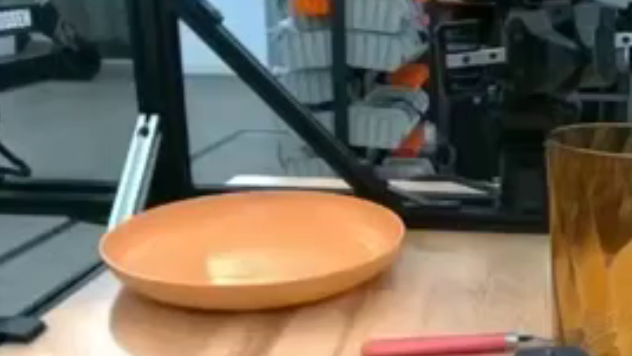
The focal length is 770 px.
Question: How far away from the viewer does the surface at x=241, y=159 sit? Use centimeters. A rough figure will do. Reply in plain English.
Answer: Measured from the camera, the surface at x=241, y=159 is 407 centimeters away.

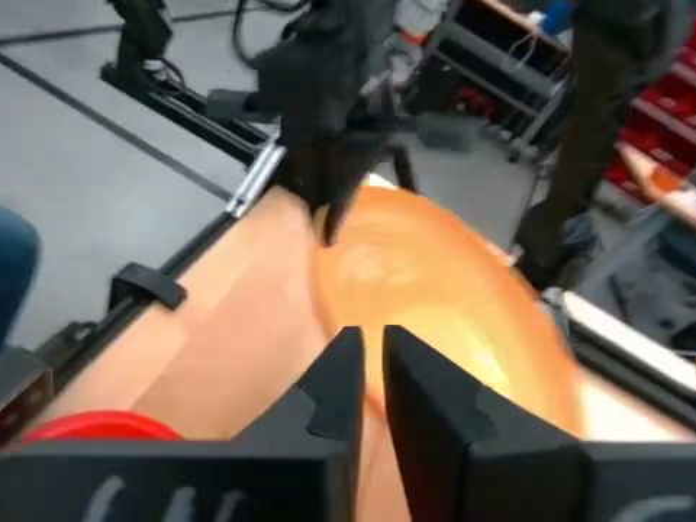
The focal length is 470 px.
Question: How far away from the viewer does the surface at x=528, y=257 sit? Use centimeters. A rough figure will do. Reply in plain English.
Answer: Measured from the camera, the surface at x=528, y=257 is 58 centimeters away.

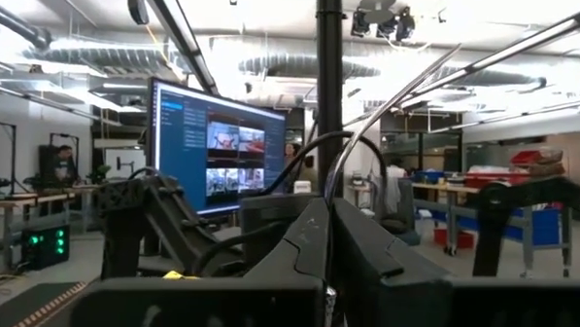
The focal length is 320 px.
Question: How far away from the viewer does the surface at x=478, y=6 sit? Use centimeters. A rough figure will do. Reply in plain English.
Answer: Measured from the camera, the surface at x=478, y=6 is 323 centimeters away.

